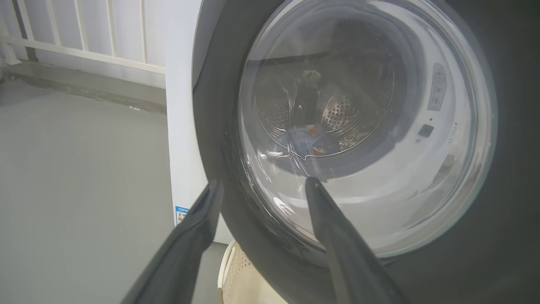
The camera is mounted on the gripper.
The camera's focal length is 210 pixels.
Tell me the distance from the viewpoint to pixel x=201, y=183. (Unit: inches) 18.5 in.
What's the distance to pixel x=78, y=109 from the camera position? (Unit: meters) 1.035 m.
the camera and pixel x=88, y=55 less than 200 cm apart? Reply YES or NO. YES.
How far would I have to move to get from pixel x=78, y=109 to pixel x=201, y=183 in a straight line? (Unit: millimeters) 1046 mm.
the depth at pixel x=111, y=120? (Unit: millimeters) 1013 mm.
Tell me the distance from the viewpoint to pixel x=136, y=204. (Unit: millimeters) 653 mm.
